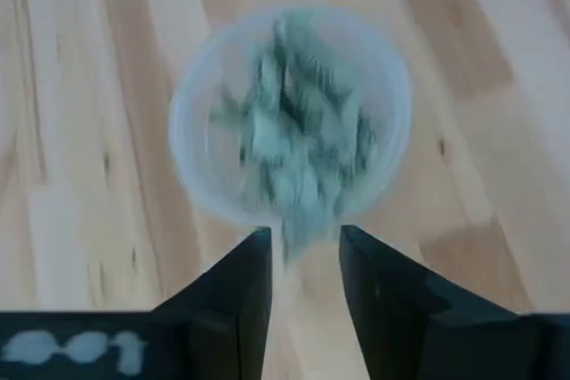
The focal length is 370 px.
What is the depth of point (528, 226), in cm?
20.5
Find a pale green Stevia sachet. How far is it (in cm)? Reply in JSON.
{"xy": [299, 123], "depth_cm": 17.0}
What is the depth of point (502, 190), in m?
0.212
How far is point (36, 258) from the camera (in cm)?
27.1
